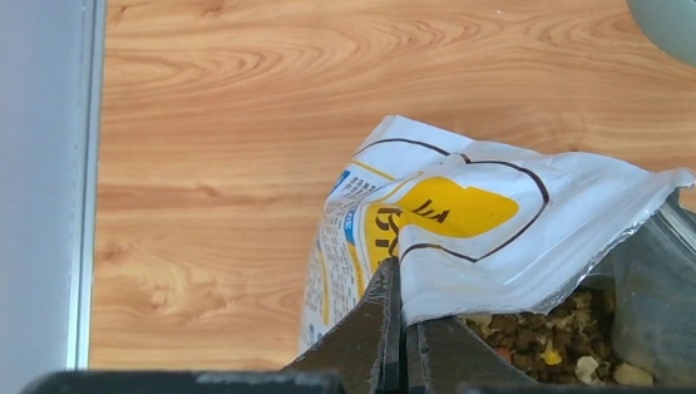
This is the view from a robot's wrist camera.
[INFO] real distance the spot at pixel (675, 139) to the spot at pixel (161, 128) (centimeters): 42.5
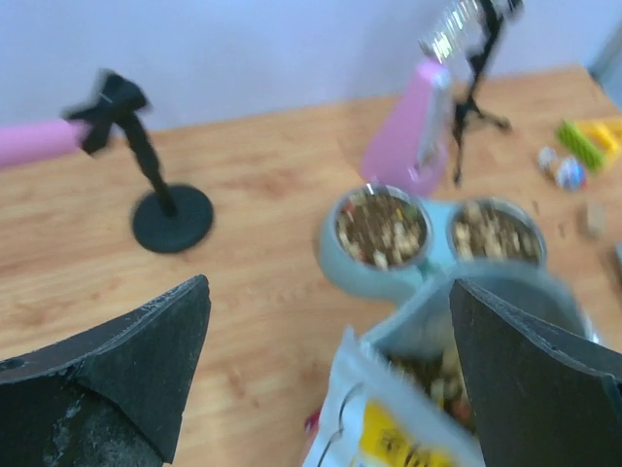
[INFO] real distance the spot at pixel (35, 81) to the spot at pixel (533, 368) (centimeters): 66.5
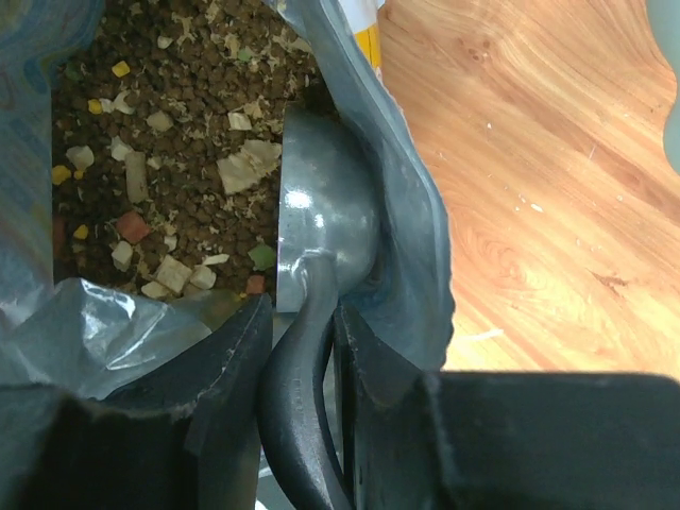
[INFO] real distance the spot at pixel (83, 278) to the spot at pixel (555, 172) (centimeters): 32.8
